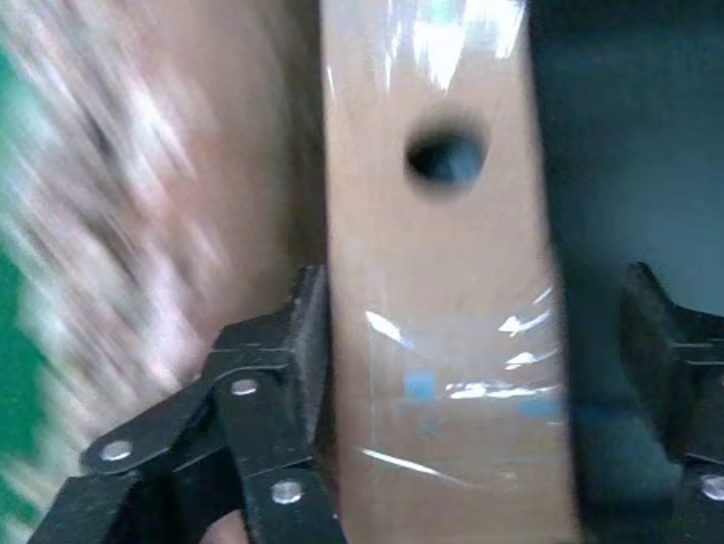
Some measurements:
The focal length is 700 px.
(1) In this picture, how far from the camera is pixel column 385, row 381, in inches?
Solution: 6.3 in.
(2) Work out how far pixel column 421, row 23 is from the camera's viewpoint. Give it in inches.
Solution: 6.7 in.
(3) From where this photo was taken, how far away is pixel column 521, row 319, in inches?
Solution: 6.1 in.
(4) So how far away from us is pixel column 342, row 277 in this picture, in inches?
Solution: 6.5 in.
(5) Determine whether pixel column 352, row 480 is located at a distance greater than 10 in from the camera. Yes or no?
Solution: No.
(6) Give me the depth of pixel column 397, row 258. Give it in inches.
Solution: 6.4 in.
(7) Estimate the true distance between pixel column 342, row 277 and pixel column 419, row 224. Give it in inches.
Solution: 0.9 in.
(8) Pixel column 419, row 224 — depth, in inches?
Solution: 6.4 in.
